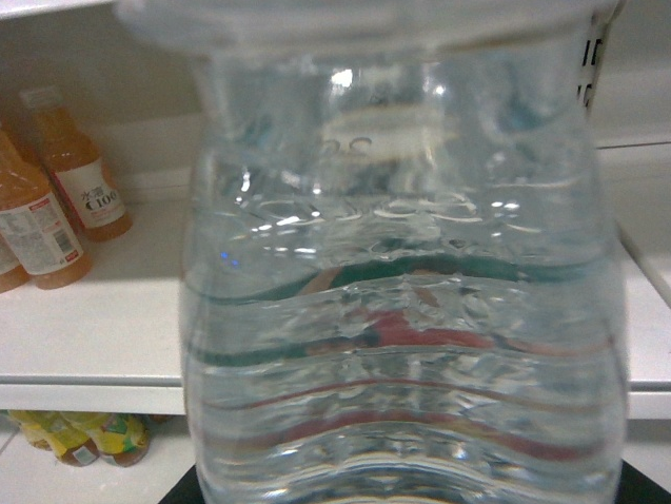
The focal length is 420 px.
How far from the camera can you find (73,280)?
1.625ft

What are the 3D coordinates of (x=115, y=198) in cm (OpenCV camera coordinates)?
(-29.4, -7.1, 56.7)

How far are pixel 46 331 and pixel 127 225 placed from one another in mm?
198

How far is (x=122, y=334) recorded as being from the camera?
410mm

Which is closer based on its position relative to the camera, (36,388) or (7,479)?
(36,388)

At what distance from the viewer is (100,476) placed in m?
0.613

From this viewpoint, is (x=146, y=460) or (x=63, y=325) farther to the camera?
(x=146, y=460)

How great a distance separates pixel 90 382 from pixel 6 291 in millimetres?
222

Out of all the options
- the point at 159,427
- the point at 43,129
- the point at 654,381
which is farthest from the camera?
the point at 159,427

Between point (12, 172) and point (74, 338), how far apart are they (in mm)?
183

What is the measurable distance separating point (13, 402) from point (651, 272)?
0.600 metres

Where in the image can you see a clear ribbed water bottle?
(405, 285)

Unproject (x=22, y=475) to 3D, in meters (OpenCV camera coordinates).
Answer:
(-0.472, 0.337, 0.633)

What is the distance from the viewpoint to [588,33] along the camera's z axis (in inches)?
18.35

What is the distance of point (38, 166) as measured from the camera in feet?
1.549

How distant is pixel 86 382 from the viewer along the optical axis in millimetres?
375

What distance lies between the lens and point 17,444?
0.678 metres

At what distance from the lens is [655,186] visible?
49.1cm
